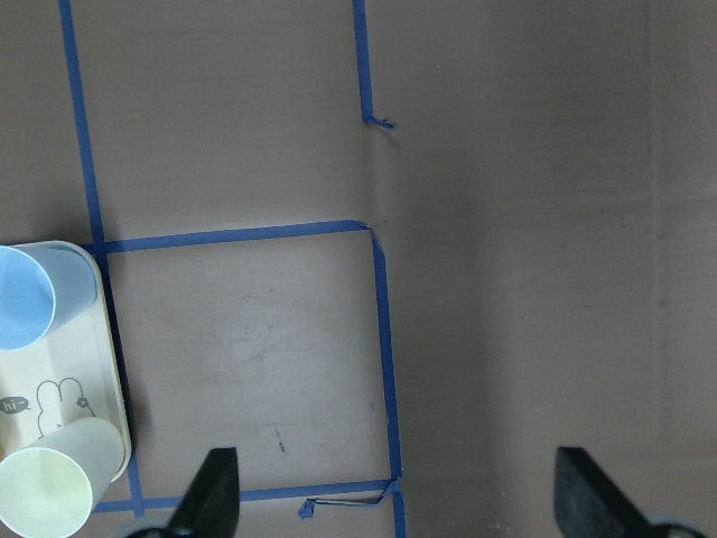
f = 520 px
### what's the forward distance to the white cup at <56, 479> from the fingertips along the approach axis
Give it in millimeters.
275 mm

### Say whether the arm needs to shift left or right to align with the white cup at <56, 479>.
left

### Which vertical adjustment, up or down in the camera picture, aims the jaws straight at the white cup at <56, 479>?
down

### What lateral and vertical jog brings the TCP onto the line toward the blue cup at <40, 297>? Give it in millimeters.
left 292 mm, up 2 mm

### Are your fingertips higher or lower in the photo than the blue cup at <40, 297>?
lower

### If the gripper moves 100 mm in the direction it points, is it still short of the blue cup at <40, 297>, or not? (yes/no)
yes

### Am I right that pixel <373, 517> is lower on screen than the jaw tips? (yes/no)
yes

